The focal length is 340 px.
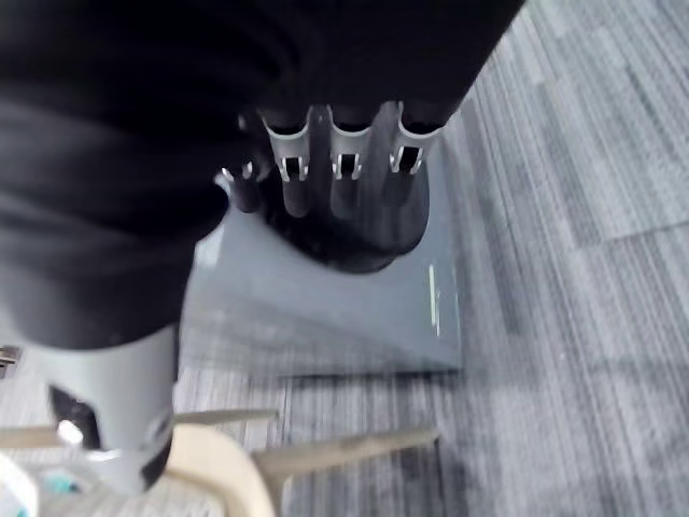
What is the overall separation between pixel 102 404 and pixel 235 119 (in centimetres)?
7.2

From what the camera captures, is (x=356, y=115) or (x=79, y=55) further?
(x=356, y=115)

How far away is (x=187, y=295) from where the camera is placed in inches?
10.07

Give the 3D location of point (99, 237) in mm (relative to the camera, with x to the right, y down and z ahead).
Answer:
(-40, -7, 58)

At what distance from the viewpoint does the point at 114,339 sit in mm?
72

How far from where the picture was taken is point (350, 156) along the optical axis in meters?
0.16

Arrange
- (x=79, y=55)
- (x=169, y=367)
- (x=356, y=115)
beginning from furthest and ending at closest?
1. (x=356, y=115)
2. (x=169, y=367)
3. (x=79, y=55)

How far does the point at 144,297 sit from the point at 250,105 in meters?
0.04

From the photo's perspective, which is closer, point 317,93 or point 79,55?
point 79,55

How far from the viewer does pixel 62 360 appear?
0.07m

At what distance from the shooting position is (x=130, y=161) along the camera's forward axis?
0.05 meters

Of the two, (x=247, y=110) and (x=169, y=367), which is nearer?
(x=247, y=110)

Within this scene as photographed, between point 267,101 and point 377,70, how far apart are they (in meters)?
0.02

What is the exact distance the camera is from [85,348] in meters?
0.07

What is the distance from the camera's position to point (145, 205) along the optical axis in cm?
6.0

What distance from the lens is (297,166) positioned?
0.17 metres

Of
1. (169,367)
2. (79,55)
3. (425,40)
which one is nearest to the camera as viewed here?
(79,55)

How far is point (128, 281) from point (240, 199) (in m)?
0.14

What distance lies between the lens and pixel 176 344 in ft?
0.29

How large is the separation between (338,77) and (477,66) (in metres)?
0.03

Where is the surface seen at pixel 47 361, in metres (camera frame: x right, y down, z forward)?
(-0.060, 0.017, 0.071)

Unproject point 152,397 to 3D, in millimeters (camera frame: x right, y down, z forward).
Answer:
(-48, 31, 87)

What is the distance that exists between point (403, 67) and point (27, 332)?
92 mm
